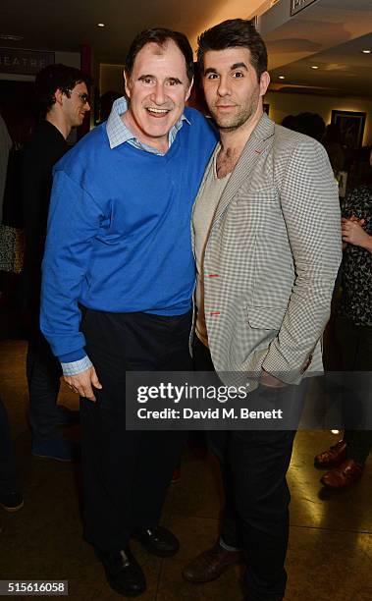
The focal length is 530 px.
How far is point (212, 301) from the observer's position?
1.43 meters

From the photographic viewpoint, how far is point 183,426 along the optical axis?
187cm

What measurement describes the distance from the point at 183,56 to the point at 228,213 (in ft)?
1.58

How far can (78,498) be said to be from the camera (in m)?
2.20

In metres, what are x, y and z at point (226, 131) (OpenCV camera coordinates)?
(0.11, -0.46, 1.46)

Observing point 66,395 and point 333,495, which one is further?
point 66,395

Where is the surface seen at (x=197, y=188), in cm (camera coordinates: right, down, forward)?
(3, -33, 157)

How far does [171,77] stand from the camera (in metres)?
1.46

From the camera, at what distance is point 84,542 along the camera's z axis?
1.96 meters

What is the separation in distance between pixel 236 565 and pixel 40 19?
22.4 ft

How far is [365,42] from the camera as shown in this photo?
6.00 m

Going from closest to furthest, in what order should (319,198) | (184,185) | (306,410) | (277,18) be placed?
(319,198)
(184,185)
(306,410)
(277,18)

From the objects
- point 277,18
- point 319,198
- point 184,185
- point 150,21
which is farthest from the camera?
point 150,21

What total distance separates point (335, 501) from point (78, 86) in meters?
2.14

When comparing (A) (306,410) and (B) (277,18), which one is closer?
(A) (306,410)

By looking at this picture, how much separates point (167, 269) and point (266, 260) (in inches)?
13.0

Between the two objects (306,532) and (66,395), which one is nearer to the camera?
(306,532)

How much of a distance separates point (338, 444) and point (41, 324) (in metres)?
1.58

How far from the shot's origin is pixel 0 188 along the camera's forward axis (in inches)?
95.0

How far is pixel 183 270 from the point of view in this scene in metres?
1.59

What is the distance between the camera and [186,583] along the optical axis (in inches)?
70.4

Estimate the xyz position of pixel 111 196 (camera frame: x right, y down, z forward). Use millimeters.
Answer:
(-201, -279, 1438)

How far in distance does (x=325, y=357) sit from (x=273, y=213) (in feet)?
8.36
